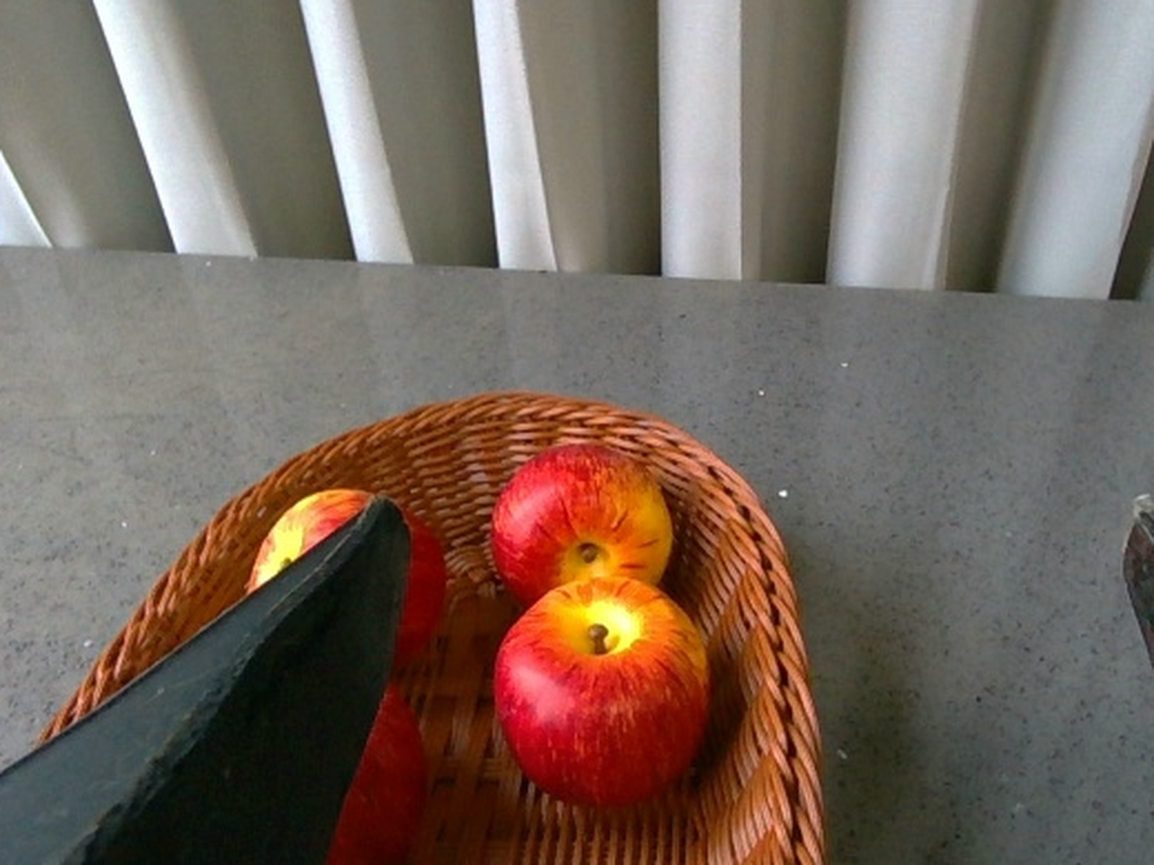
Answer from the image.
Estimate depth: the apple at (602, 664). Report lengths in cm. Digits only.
27.4
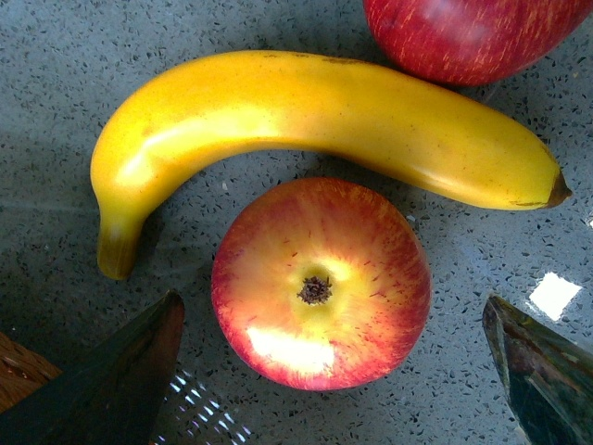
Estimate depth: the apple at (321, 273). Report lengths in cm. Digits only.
10.0
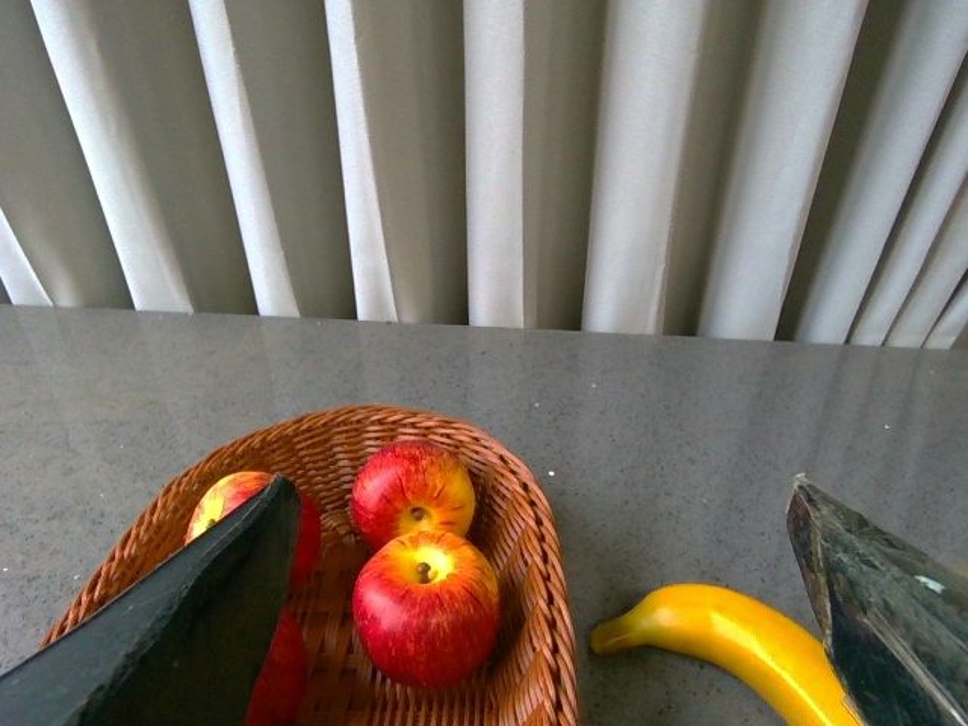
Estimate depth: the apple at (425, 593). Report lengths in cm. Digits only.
27.3
